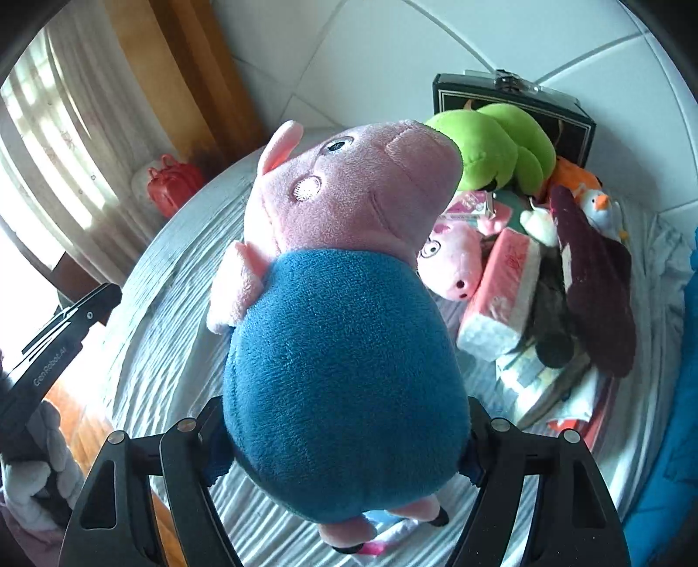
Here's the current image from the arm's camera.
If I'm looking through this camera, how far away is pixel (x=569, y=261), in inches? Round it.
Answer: I'd estimate 7 inches.
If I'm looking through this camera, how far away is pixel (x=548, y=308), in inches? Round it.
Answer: I'd estimate 7 inches.
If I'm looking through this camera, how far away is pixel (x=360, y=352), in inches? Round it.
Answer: I'd estimate 3 inches.
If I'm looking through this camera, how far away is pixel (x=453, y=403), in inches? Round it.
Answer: I'd estimate 3 inches.
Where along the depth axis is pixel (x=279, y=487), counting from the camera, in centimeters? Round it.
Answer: It's about 6 centimeters away.
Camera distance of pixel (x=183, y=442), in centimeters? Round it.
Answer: The depth is 6 centimeters.
